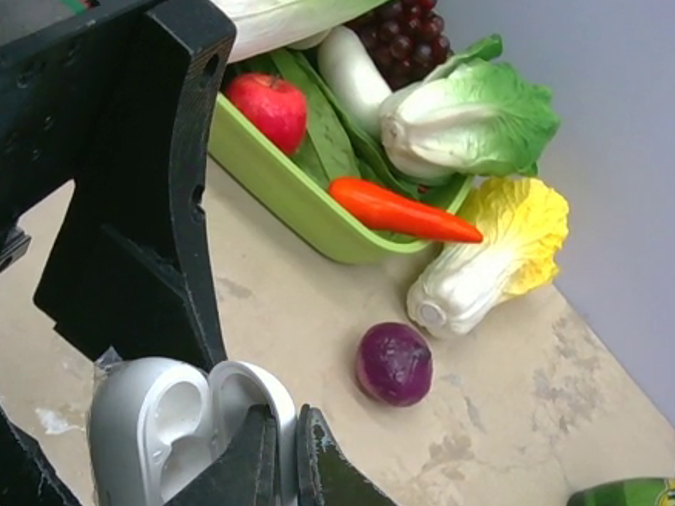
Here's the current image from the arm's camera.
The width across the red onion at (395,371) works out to 6.5 cm.
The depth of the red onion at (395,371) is 51.5 cm.
